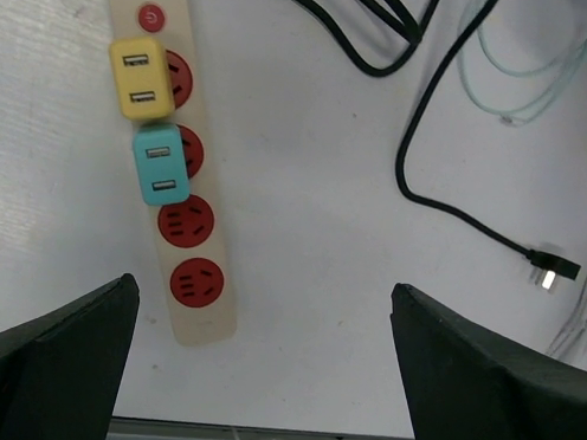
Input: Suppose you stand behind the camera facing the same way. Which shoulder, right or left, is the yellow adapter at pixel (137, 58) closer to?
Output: left
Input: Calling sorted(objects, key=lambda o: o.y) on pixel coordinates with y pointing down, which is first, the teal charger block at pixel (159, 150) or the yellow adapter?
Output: the yellow adapter
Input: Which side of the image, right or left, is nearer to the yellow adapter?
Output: left
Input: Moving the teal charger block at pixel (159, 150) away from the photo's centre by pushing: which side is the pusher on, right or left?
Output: right
